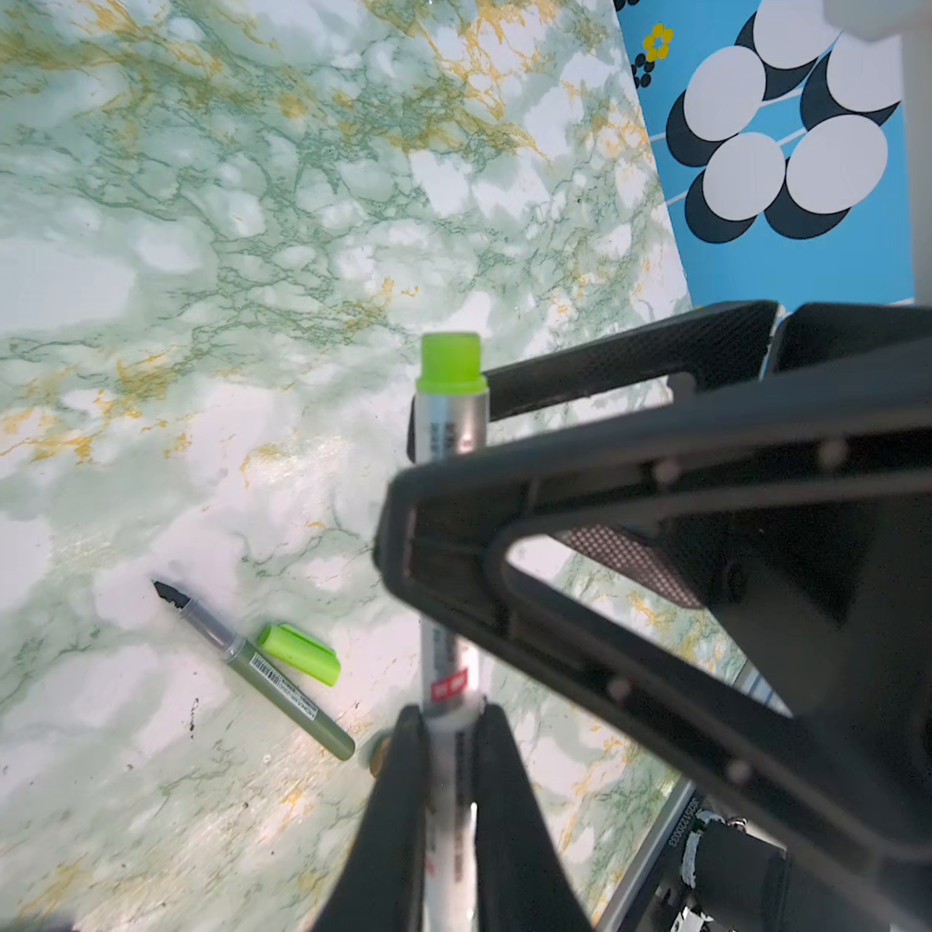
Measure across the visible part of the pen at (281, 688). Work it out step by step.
Physical size: about 12.2 cm
Edge pixels: (154, 581), (353, 750)
Size in pixels = sqrt((353 - 154)^2 + (750 - 581)^2) = 261 px
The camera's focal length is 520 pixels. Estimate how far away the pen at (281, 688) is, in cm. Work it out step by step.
Distance = focal length * physical size / size in pixels = 520 * 12.2 / 261 = 24.3 cm
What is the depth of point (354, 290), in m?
0.292
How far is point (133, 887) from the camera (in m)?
0.201
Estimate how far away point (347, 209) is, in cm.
29.5
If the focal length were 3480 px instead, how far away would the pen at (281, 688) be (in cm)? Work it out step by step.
Distance = focal length * physical size / size in pixels = 3480 * 12.2 / 261 = 162.7 cm
